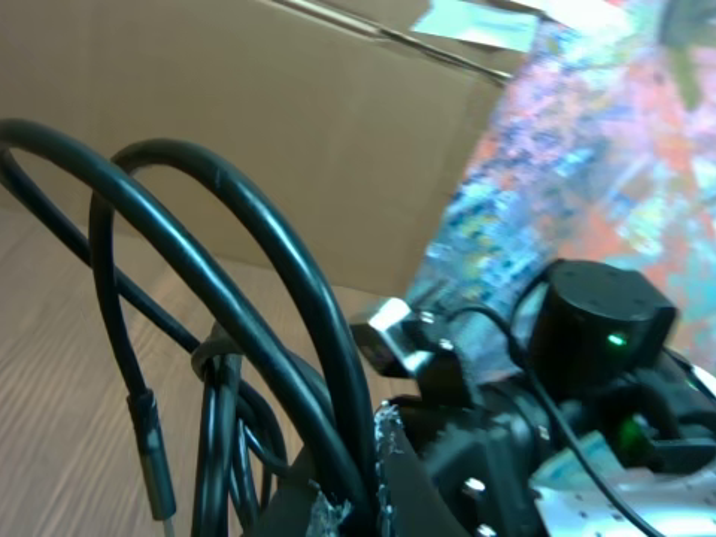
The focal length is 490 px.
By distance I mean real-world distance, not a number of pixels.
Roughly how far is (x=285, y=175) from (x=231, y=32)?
0.730ft

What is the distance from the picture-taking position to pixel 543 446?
0.275m

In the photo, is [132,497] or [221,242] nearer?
[132,497]

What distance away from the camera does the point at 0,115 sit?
72.1 centimetres

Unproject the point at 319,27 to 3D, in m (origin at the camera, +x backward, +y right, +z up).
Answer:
(-0.688, -0.054, 0.342)

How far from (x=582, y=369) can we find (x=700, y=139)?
0.796 metres

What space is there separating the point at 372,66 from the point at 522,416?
59.5 centimetres

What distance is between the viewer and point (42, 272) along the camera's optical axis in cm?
70.2

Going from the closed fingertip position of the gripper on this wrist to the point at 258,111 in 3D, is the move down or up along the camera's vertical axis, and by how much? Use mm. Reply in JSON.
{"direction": "up", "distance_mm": 274}

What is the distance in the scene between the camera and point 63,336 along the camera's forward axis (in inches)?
24.28

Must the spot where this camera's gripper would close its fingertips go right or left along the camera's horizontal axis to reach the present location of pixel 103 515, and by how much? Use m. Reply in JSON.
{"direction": "left", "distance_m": 0.241}

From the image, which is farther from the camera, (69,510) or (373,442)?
(69,510)

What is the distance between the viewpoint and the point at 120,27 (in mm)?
670

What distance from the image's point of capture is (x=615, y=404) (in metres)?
0.300

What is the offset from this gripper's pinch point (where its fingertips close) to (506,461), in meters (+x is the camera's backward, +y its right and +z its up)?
(-0.120, 0.065, -0.053)

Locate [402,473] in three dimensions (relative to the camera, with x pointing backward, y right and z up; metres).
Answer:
(-0.069, 0.006, -0.029)

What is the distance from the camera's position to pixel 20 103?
0.714m

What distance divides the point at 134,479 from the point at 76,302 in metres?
0.293

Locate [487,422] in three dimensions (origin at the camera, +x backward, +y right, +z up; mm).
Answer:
(-232, 62, -74)

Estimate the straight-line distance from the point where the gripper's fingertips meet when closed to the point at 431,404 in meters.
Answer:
0.184

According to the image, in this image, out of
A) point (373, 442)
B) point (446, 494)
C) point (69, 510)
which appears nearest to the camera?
point (373, 442)

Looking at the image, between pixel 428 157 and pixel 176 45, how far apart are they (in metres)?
0.413

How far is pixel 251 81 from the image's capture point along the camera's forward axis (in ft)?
2.364

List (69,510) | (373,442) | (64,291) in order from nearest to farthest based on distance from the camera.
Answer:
(373,442) < (69,510) < (64,291)

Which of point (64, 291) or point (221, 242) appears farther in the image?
point (221, 242)

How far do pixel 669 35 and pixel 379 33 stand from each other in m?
0.457

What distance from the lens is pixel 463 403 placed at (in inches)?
10.31
